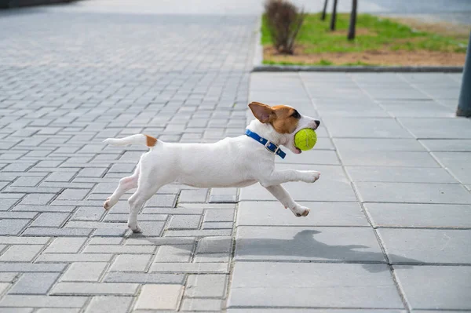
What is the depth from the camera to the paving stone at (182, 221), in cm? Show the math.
Edges: (169, 222), (200, 222)
Real size across the line of sight ≈ 25.1 cm
Size in pixels = 200 − 169 = 31 px
Focal length ≈ 600 px
Depth = focal length × real size / size in pixels = 600 × 25.1 / 31 = 485.8 cm
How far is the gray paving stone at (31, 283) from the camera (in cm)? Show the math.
Edges: (9, 291), (59, 274)
Real size across the line of sight ≈ 32.9 cm
Size in pixels = √((59 − 9)² + (291 − 274)²) = 53 px
Depth = focal length × real size / size in pixels = 600 × 32.9 / 53 = 372.5 cm
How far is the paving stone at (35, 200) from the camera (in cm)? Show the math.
Edges: (20, 203), (54, 194)
Real size across the line of sight ≈ 31.5 cm
Size in pixels = √((54 − 20)² + (203 − 194)²) = 35 px
Depth = focal length × real size / size in pixels = 600 × 31.5 / 35 = 540.0 cm
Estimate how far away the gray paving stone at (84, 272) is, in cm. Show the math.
Edges: (61, 279), (107, 263)
Real size across the line of sight ≈ 31.9 cm
Size in pixels = √((107 − 61)² + (279 − 263)²) = 49 px
Depth = focal length × real size / size in pixels = 600 × 31.9 / 49 = 390.6 cm
